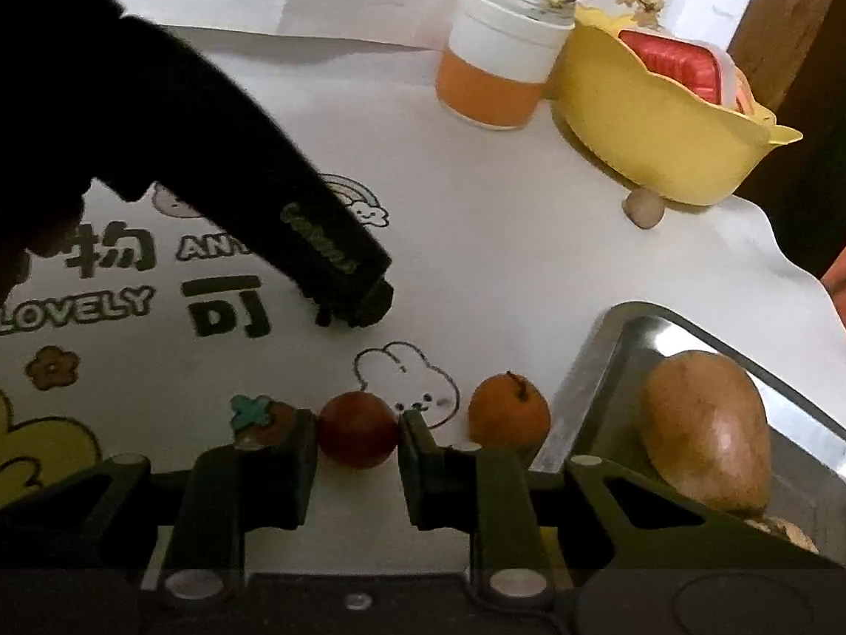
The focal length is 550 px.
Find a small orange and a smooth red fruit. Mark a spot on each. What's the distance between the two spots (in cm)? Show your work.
Small orange: pixel (508, 411), depth ≈ 17.7 cm
Smooth red fruit: pixel (357, 424), depth ≈ 14.0 cm
Offset in the image plane ≈ 5.1 cm
Depth offset = 17.7 - 14.0 = 3.7 cm
Straight-line distance = √(offset in the image plane² + depth offset²) = √(5.1² + 3.7²) = 6.3 cm
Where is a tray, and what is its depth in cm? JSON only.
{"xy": [619, 355], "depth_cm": 23.4}
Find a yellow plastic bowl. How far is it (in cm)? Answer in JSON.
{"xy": [685, 148], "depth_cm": 31.5}
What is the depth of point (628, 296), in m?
0.28
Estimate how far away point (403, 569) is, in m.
0.15
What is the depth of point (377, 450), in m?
0.14
